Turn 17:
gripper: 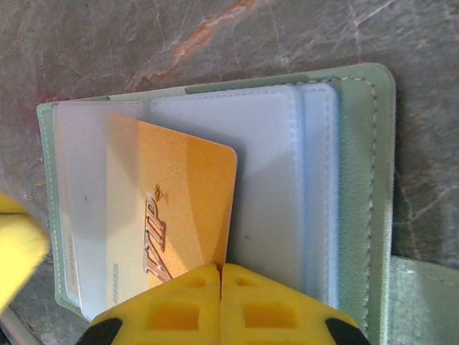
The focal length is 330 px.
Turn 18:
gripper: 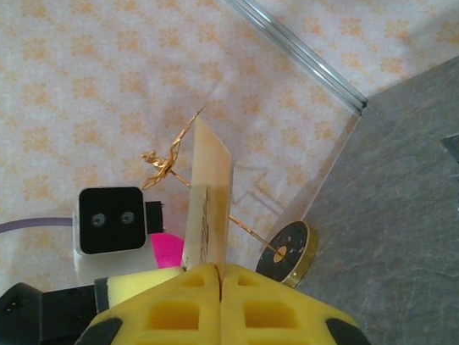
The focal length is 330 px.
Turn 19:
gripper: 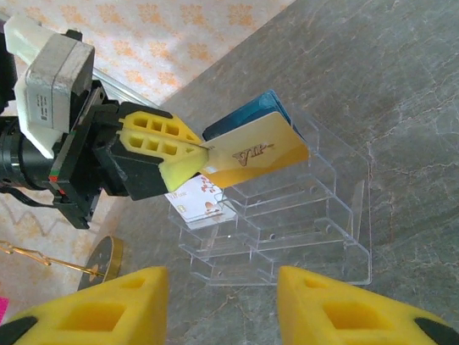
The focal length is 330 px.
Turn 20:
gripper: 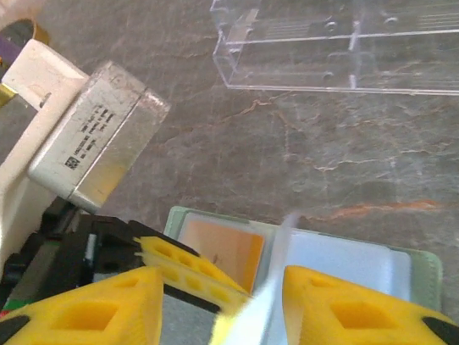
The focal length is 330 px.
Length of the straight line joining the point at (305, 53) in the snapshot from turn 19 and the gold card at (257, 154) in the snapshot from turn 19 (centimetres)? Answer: The point at (305, 53) in the snapshot from turn 19 and the gold card at (257, 154) in the snapshot from turn 19 sit about 25.5 centimetres from each other.
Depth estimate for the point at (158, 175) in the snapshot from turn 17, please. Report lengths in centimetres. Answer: The point at (158, 175) in the snapshot from turn 17 sits 10.3 centimetres from the camera.
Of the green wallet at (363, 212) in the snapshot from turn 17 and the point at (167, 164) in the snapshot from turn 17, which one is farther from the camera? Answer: From the camera's viewpoint, the farther of the point at (167, 164) in the snapshot from turn 17 and the green wallet at (363, 212) in the snapshot from turn 17 is the point at (167, 164) in the snapshot from turn 17.
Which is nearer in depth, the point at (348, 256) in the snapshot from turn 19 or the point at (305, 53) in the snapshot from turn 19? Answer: Of the two, the point at (348, 256) in the snapshot from turn 19 and the point at (305, 53) in the snapshot from turn 19, the one nearest the camera is the point at (348, 256) in the snapshot from turn 19.
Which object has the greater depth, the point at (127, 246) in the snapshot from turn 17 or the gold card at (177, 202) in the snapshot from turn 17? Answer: Between the point at (127, 246) in the snapshot from turn 17 and the gold card at (177, 202) in the snapshot from turn 17, the greater distance from the camera belongs to the point at (127, 246) in the snapshot from turn 17.
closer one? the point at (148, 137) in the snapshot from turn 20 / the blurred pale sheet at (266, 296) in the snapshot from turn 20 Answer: Of the two, the point at (148, 137) in the snapshot from turn 20 and the blurred pale sheet at (266, 296) in the snapshot from turn 20, the one nearest the camera is the point at (148, 137) in the snapshot from turn 20.
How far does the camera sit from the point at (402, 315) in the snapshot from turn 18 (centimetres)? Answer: The camera's distance to the point at (402, 315) in the snapshot from turn 18 comes out to 36.3 centimetres.
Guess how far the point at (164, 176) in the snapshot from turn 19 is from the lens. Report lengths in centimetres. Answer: Along the camera's viewing axis, the point at (164, 176) in the snapshot from turn 19 is 23.2 centimetres out.
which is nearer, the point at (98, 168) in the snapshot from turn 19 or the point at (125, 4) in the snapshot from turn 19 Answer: In the depth comparison of the point at (98, 168) in the snapshot from turn 19 and the point at (125, 4) in the snapshot from turn 19, the closer one is the point at (98, 168) in the snapshot from turn 19.
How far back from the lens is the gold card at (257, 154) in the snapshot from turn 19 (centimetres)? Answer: Seen from the camera, the gold card at (257, 154) in the snapshot from turn 19 lies at a depth of 24.4 centimetres.
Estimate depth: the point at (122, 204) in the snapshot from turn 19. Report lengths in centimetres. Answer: The camera depth at the point at (122, 204) in the snapshot from turn 19 is 77.3 centimetres.
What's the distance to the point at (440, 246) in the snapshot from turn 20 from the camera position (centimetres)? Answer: The estimated depth of the point at (440, 246) in the snapshot from turn 20 from the camera is 16.6 centimetres.
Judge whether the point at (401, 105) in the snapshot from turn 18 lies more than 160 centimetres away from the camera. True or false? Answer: False
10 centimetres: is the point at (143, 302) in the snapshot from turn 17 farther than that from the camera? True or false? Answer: False
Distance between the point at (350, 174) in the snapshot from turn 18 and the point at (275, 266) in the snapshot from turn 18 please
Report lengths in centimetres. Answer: The distance from the point at (350, 174) in the snapshot from turn 18 to the point at (275, 266) in the snapshot from turn 18 is 22.8 centimetres.
